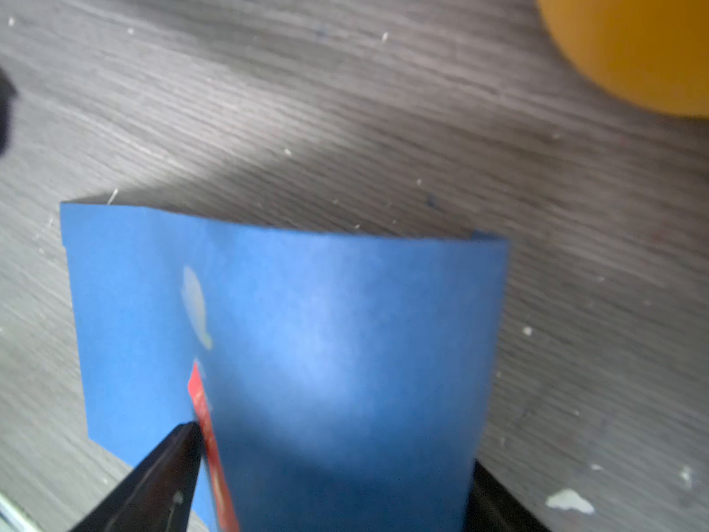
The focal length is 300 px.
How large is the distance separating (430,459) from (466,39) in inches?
3.66

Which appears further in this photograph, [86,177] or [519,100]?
[86,177]

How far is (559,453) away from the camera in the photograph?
91mm

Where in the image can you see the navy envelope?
(320, 299)

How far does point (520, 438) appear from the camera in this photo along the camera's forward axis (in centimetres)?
9.3

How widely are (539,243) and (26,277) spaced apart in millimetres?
215

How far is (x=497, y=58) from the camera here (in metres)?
0.079

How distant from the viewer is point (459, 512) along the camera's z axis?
0.072 m

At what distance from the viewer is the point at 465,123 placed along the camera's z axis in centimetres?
8.3

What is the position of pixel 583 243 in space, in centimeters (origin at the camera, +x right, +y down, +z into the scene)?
(5.7, -0.5, 8.2)

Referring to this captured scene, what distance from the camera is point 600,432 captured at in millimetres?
89

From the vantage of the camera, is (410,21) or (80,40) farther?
(80,40)

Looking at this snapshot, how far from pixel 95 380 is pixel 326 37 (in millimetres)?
160

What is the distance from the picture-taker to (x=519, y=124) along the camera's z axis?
80 mm

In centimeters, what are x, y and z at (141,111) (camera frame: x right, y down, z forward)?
(-7.9, -5.3, 10.1)

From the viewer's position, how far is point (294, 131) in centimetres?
9.2

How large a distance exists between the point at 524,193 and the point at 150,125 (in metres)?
0.124
